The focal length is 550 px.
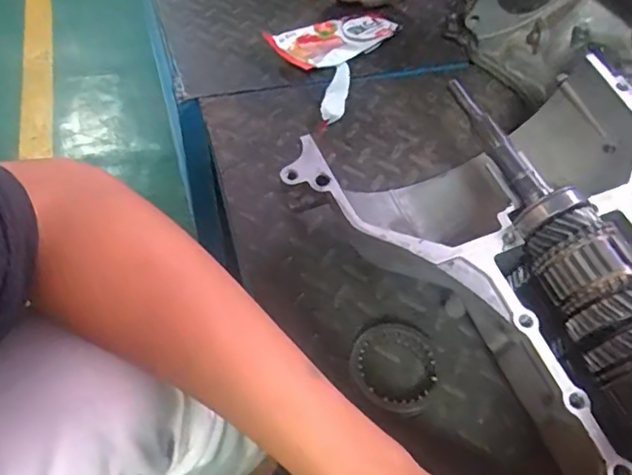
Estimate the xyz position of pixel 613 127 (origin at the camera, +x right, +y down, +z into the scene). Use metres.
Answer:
(0.248, -0.092, 0.465)

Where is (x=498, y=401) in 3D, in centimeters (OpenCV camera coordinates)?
(14.0, 12.5, 42.3)

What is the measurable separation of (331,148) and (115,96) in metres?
1.509

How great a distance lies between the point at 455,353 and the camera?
45.2 centimetres

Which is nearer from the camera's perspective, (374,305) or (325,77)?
(374,305)

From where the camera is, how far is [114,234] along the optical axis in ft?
0.997

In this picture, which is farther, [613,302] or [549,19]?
[549,19]

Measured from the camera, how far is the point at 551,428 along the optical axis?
36.9 cm

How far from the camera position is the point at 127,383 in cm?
32.3

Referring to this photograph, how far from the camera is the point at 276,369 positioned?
30.3 cm

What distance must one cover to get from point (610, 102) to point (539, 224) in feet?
0.587

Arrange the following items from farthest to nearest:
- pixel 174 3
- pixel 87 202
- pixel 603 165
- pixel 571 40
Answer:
pixel 174 3 → pixel 571 40 → pixel 603 165 → pixel 87 202

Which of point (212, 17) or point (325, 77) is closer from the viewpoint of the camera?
point (325, 77)

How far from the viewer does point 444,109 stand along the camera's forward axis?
0.655 m

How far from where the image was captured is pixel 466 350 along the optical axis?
453 millimetres

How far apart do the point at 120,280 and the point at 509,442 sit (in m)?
0.298

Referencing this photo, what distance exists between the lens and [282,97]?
64.6 cm

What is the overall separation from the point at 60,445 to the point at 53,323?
0.069 meters

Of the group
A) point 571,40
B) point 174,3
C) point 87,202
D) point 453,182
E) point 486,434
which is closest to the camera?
point 87,202

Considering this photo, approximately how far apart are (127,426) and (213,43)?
0.525 meters

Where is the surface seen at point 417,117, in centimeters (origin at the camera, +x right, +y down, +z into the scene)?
(11.6, -13.8, 63.5)

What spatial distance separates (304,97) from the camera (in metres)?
0.635

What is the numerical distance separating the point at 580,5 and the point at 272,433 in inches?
22.31
